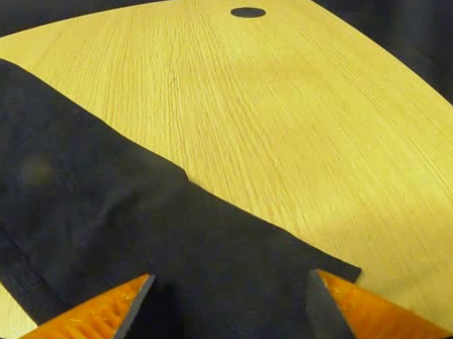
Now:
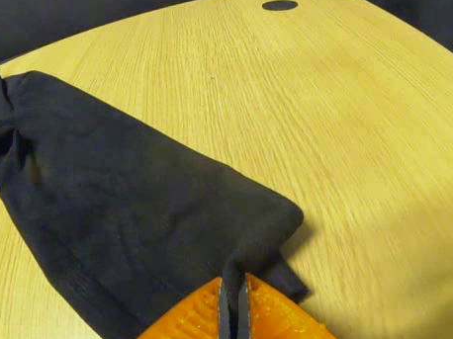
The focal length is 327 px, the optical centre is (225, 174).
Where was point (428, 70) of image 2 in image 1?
[387, 86]
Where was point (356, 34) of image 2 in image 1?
[320, 46]
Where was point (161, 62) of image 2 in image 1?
[125, 59]
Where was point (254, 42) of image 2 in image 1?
[219, 46]
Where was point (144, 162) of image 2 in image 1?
[100, 157]
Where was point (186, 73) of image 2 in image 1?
[148, 72]
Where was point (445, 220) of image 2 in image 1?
[393, 229]
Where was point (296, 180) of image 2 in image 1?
[249, 181]
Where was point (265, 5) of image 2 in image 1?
[234, 11]
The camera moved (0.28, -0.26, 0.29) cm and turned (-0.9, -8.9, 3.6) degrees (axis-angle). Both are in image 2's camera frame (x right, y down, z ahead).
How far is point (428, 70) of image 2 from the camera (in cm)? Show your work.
In image 1: (387, 86)
Lens distortion: too large to triangulate
Depth: about 25.7 cm
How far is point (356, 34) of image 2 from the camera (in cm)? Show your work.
In image 1: (320, 46)
Lens distortion: too large to triangulate
Depth: about 32.6 cm
